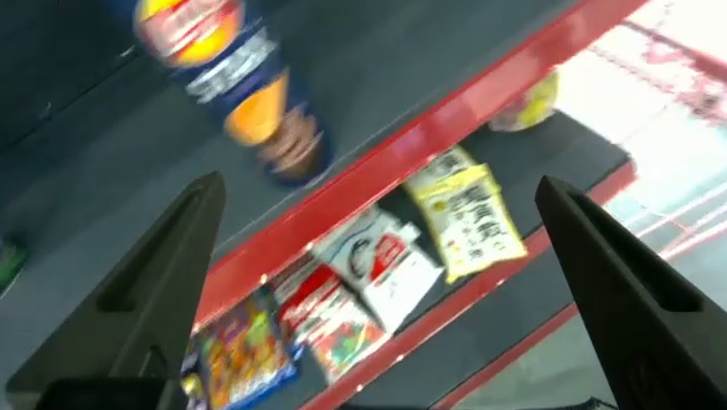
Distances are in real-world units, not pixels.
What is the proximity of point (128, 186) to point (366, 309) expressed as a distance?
1.368 feet

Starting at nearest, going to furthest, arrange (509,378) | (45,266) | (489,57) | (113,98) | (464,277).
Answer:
(489,57)
(45,266)
(113,98)
(464,277)
(509,378)

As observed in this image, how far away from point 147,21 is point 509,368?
1.065 meters

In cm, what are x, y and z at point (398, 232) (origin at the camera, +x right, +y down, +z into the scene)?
(6.2, 5.0, 72.8)

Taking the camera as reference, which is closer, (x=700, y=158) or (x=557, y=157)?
(x=557, y=157)

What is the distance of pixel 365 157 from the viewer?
0.345 metres

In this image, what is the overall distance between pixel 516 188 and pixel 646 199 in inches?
24.63

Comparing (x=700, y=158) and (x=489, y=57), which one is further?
(x=700, y=158)

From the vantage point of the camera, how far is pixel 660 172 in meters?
1.159

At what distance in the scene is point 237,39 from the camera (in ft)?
0.762

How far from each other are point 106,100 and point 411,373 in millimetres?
867

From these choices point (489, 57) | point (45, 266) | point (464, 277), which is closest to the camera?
point (489, 57)

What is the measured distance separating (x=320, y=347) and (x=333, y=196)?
0.425 metres

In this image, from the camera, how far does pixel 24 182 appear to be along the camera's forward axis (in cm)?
51.5

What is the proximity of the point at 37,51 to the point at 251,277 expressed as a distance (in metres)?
0.355

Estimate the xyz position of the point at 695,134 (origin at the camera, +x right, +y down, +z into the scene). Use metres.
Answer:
(0.932, -0.197, 1.183)

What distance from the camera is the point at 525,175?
0.757 m

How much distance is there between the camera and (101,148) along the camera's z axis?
1.676ft

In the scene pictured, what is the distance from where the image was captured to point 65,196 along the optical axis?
0.481 m

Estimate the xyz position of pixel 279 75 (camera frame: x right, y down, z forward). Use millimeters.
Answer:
(-53, -83, 263)

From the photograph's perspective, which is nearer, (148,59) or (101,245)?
(101,245)

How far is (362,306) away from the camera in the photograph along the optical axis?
0.701 m

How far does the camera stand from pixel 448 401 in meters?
0.979
